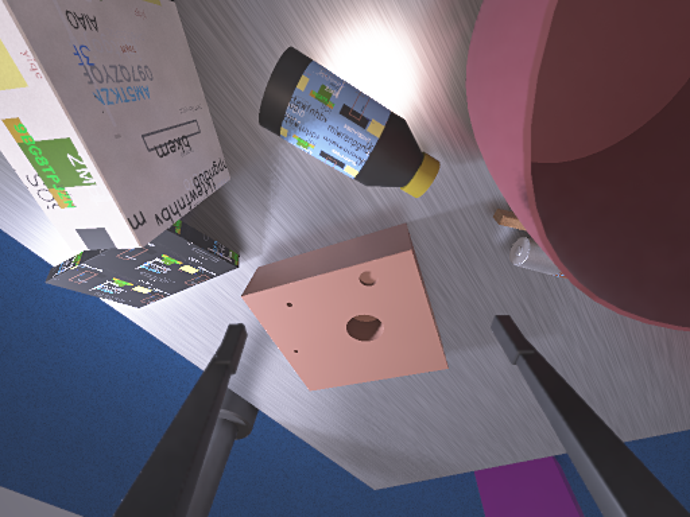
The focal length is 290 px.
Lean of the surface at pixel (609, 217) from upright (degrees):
10
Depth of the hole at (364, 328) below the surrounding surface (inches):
1
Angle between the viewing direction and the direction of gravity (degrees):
33
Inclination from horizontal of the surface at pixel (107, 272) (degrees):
29
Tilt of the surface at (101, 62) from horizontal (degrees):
90
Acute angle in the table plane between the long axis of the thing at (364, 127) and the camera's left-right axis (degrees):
29
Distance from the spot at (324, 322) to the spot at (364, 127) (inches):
7
